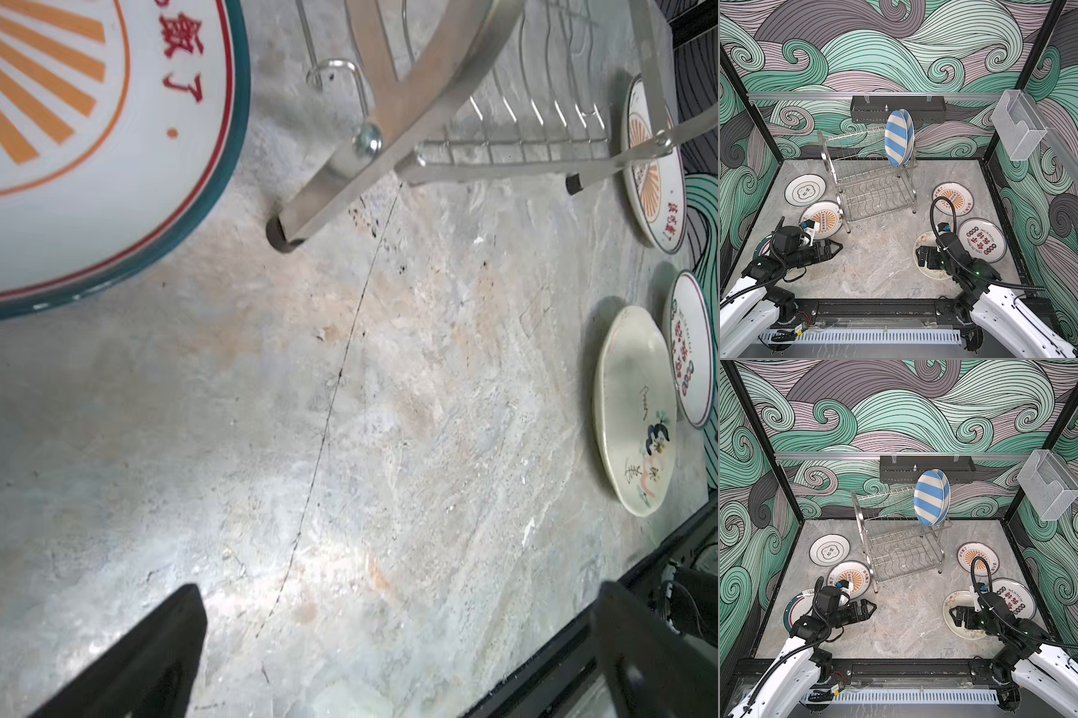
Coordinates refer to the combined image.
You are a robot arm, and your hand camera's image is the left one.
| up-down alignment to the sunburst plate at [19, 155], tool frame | Up by 0.087 m. |
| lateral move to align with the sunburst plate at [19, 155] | Left by 0.118 m. |
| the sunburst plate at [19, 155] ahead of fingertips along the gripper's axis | 0.082 m. |
